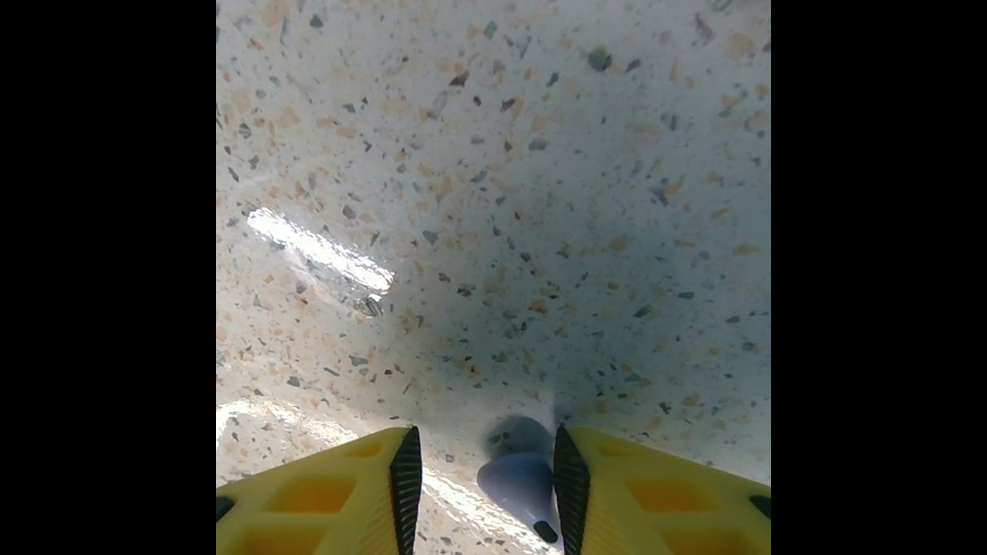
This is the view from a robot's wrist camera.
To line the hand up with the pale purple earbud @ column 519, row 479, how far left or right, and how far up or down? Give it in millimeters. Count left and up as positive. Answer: -7, -4
